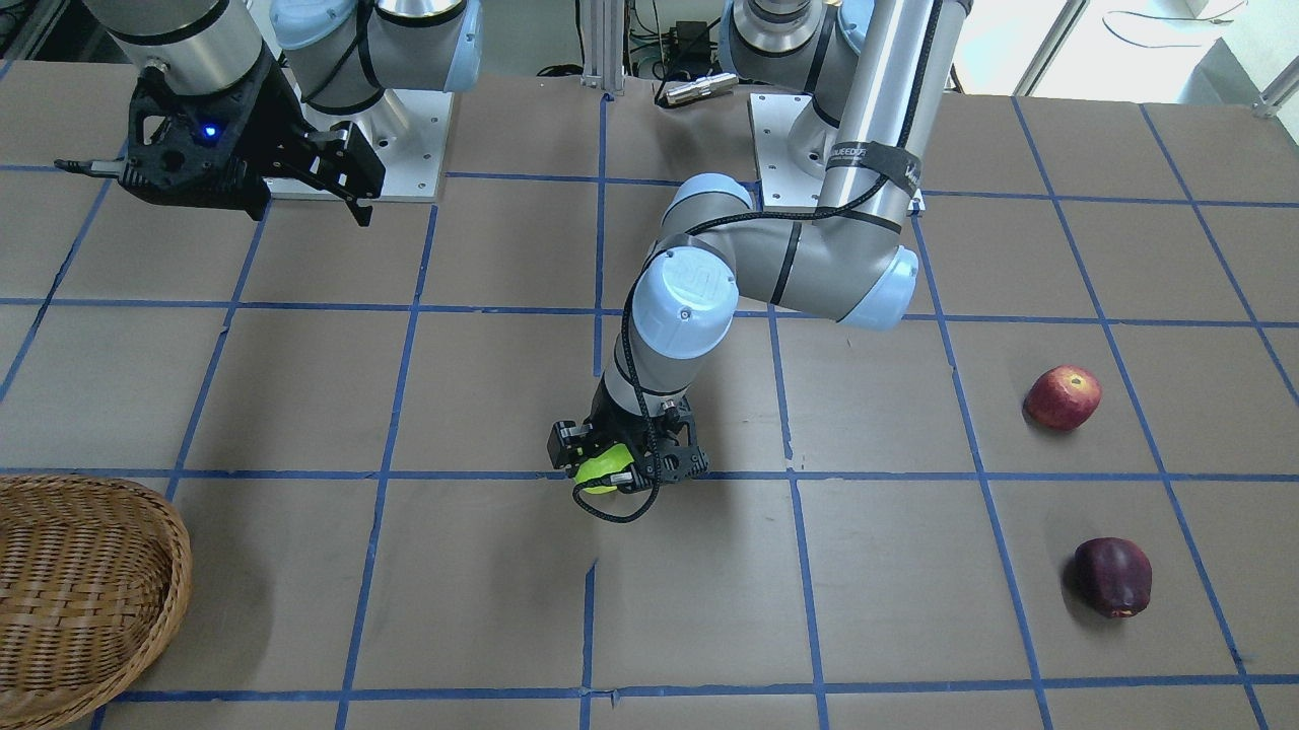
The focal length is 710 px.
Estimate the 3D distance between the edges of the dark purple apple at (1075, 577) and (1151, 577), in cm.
7.0
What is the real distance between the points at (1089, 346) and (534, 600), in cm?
81.9
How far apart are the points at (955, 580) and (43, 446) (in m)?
1.078
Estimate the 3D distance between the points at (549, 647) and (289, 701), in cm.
26.4
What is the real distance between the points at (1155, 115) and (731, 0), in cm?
81.3
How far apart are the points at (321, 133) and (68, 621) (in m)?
0.595
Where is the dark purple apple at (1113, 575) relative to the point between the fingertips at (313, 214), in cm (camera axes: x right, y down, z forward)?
78.7, 35.5, 14.7
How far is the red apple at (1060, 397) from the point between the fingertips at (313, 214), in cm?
85.3
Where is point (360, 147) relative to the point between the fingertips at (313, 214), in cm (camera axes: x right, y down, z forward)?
7.2, -3.4, -7.5
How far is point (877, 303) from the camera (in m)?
0.589
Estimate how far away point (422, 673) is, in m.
0.735
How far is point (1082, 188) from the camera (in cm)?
113.9
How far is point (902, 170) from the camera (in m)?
0.571
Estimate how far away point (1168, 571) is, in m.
0.828
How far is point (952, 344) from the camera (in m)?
0.973
